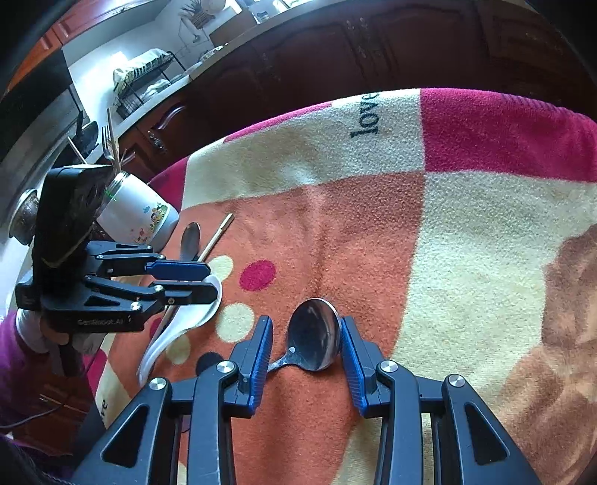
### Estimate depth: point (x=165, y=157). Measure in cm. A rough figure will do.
The camera is 80 cm from point (x=165, y=157).

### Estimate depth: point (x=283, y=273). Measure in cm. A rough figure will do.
The camera is 17 cm from point (x=283, y=273).

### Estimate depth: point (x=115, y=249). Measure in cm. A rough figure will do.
The camera is 16 cm from point (x=115, y=249).

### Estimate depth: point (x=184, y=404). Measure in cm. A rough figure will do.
The camera is 6 cm from point (x=184, y=404).

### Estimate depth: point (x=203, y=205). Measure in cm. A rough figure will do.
The camera is 29 cm from point (x=203, y=205).

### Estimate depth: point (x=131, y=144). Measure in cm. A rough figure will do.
The camera is 65 cm from point (x=131, y=144).

